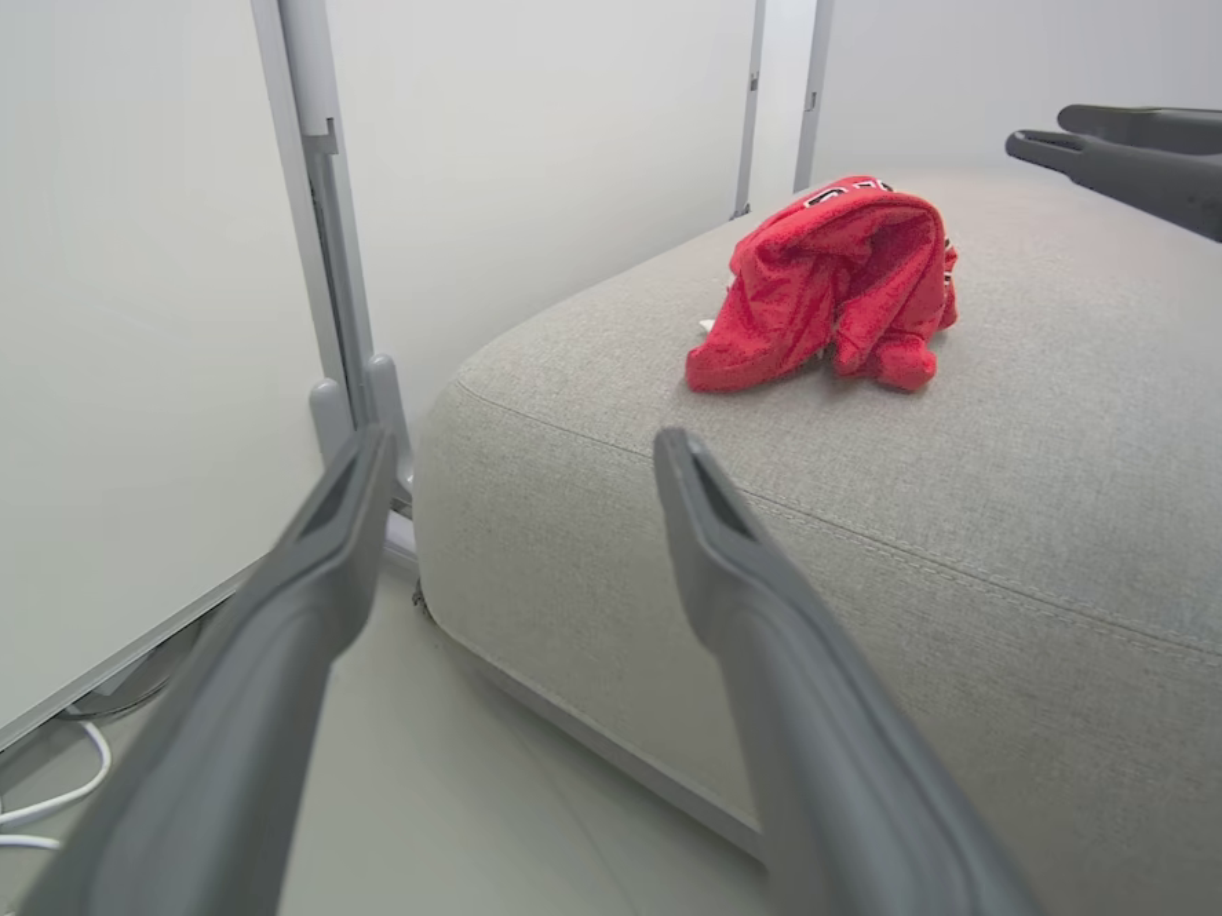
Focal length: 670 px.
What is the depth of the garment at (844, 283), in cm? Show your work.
True size ≈ 12.2 cm
Opposite edges: (733, 283), (951, 283)
Size in pixels = 951 − 733 = 218 px
Distance from the camera = focal length × true size / size in pixels = 670 × 12.2 / 218 = 37.5 cm
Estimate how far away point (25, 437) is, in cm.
50.5
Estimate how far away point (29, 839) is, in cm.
52.4
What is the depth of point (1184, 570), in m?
0.278
